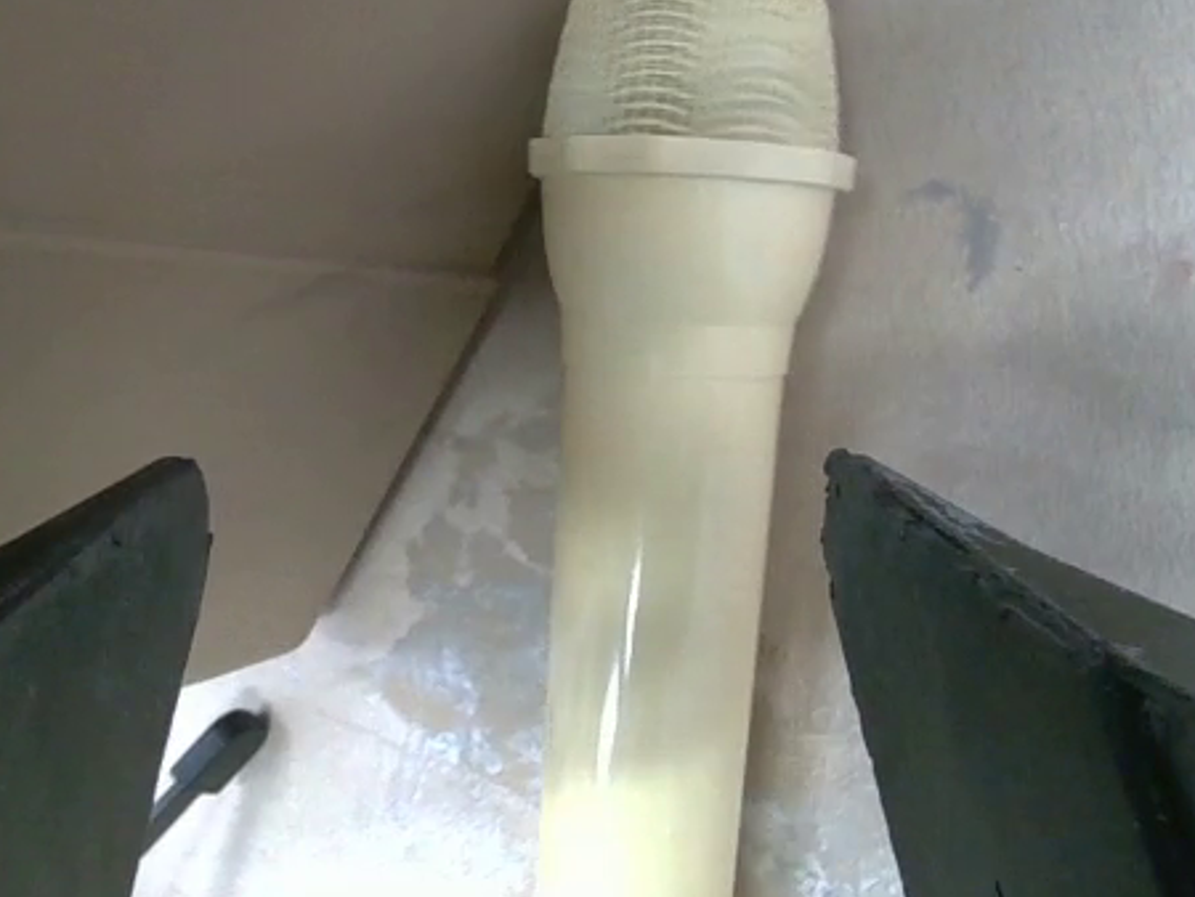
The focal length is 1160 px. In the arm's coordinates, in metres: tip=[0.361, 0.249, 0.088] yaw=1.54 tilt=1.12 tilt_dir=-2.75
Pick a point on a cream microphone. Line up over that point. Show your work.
Cream microphone: pixel (689, 168)
Where the gripper would land: (662, 544)
Error right in the image: about 0.014 m
Error up in the image: about 0.053 m
Image right, in the arm's axes = (cos(yaw), sin(yaw)) = (cos(1.54), sin(1.54)) = (0.031, 1.000)
Image up, in the arm's axes = (-sin(yaw), cos(yaw)) = (-1.000, 0.031)
Move = error right * image right + error up * image up = 0.014 * (0.031, 1.000) + 0.053 * (-1.000, 0.031) = (-0.053, 0.016) m
New position = tip + move = (0.361, 0.249) + (-0.053, 0.016) = (0.308, 0.265) m
Distance to move = sqrt((-0.053)^2 + 0.016^2) = 0.055 m
Already lined up (within 0.02 m)? 0.055 >= 0.02, so no
